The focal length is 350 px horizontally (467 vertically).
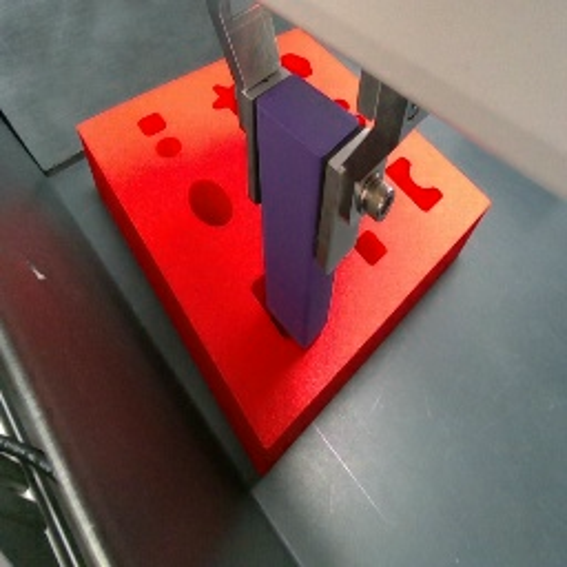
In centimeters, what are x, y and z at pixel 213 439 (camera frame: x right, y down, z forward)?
(-3.9, 7.2, 21.6)

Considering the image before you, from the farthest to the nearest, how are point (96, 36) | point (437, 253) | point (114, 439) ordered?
point (96, 36)
point (437, 253)
point (114, 439)

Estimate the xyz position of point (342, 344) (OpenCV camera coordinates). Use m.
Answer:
(0.038, 0.026, 0.202)

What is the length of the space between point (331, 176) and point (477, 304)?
234mm

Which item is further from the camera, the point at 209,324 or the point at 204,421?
the point at 204,421

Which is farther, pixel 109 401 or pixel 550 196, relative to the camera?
pixel 550 196

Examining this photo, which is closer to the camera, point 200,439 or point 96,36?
point 200,439

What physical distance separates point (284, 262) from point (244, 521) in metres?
0.093

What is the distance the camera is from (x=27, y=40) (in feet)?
0.927

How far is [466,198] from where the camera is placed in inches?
10.57

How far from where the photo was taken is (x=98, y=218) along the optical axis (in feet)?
0.940

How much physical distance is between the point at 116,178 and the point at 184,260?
7.4 cm

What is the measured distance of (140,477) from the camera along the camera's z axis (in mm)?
99

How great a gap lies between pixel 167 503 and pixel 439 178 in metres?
0.263

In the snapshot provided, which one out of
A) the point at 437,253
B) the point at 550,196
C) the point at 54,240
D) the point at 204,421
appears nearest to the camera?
the point at 54,240

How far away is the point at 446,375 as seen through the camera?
257 mm

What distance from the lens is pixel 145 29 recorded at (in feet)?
1.095

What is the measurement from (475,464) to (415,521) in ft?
0.180

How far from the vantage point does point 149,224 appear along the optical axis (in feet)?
0.741

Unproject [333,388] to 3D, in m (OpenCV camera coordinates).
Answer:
(0.035, 0.048, 0.217)

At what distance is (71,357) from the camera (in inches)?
4.34

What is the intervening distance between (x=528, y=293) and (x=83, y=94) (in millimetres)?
415

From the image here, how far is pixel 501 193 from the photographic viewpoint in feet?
1.160
